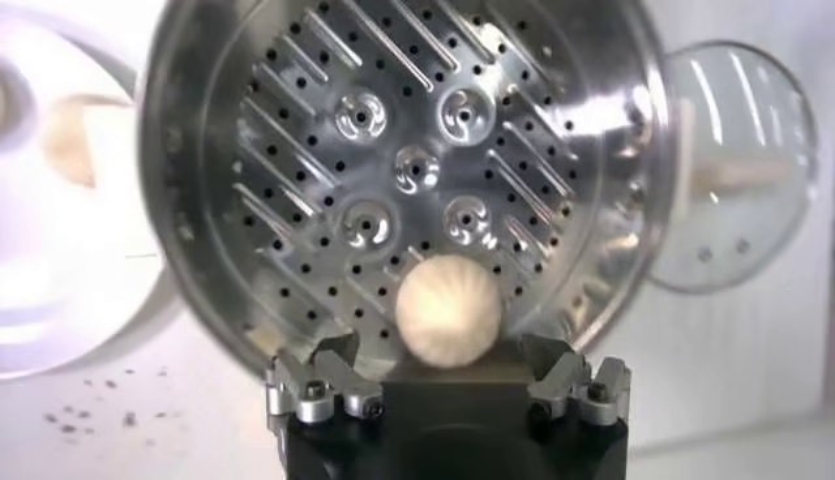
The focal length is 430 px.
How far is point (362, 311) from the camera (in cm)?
31.3
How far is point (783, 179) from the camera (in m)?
0.527
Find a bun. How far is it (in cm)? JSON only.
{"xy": [449, 307], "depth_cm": 27.4}
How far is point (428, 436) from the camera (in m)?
0.138
